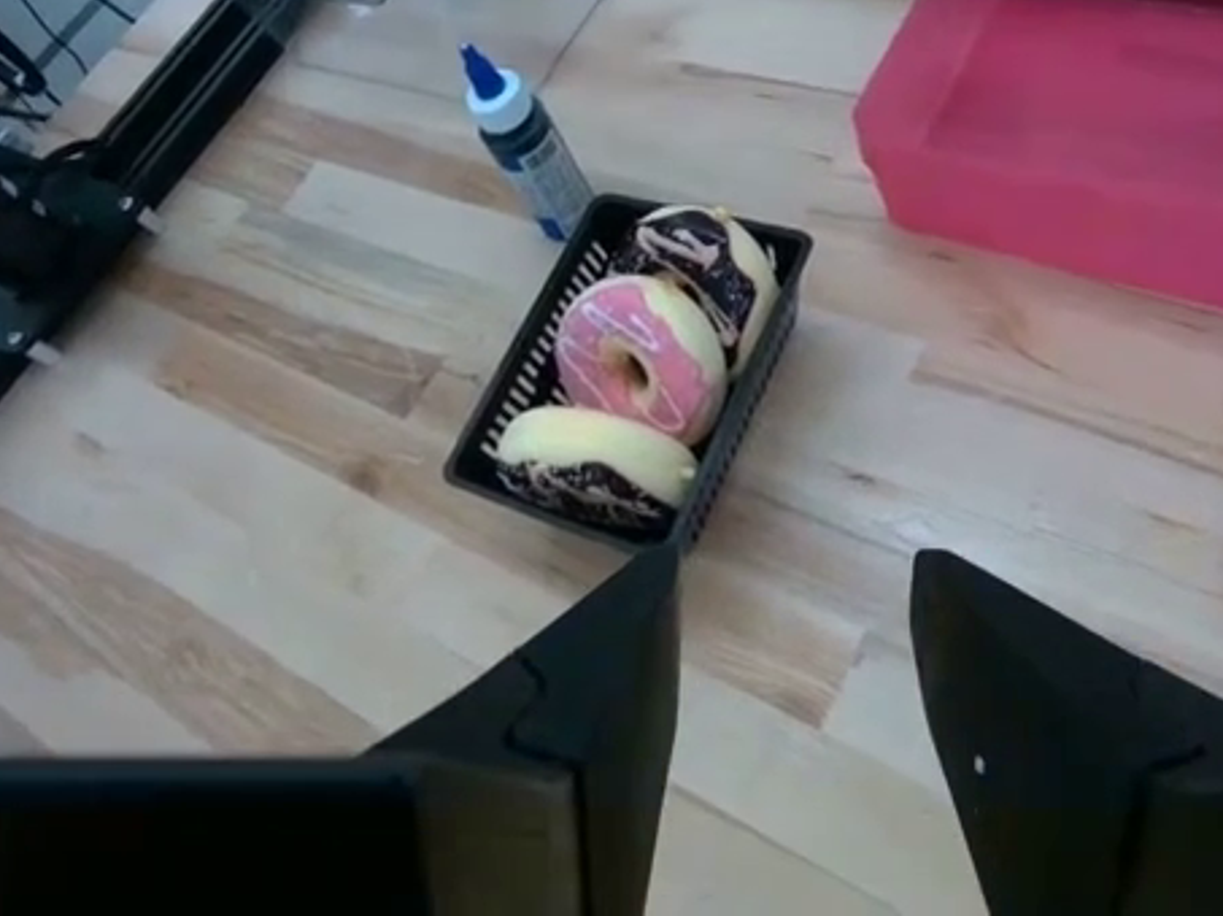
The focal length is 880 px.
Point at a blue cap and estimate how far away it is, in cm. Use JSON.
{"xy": [484, 77], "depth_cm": 40.6}
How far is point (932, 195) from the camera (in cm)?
39.6
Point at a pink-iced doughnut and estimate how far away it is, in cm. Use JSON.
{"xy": [635, 347], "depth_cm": 36.8}
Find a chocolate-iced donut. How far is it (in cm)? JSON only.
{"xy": [695, 249], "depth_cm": 37.1}
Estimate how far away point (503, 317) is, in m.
0.476
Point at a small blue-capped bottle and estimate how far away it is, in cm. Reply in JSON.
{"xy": [514, 122], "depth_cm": 41.5}
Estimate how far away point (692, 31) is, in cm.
53.5
